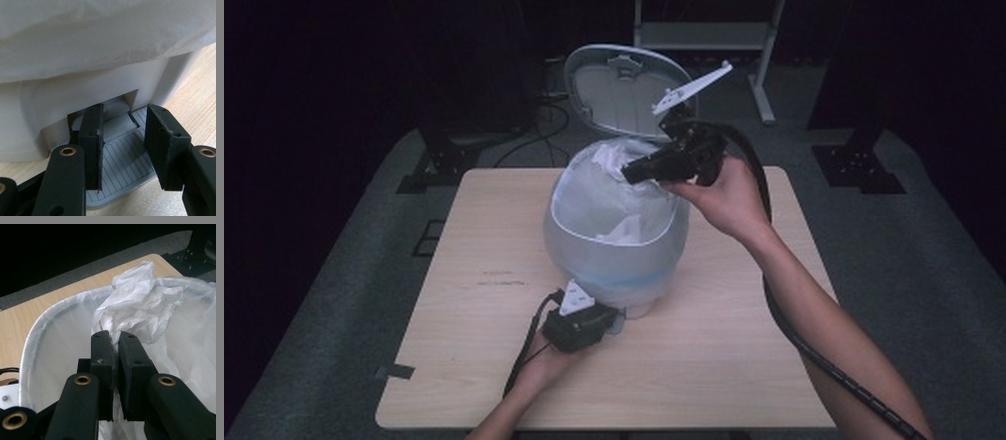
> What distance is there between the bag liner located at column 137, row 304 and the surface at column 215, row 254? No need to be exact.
From the bag liner located at column 137, row 304 to the surface at column 215, row 254 it is 165 cm.
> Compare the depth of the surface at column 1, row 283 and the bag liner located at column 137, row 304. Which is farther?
In this photo, of the surface at column 1, row 283 and the bag liner located at column 137, row 304, the more distant one is the surface at column 1, row 283.
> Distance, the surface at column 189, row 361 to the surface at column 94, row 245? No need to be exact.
From the surface at column 189, row 361 to the surface at column 94, row 245 it is 118 cm.
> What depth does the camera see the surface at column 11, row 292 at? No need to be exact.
Along the camera's viewing axis, the surface at column 11, row 292 is 125 cm out.
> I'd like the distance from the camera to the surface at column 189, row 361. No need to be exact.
The depth of the surface at column 189, row 361 is 27 cm.
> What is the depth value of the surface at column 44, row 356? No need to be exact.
Seen from the camera, the surface at column 44, row 356 lies at a depth of 20 cm.
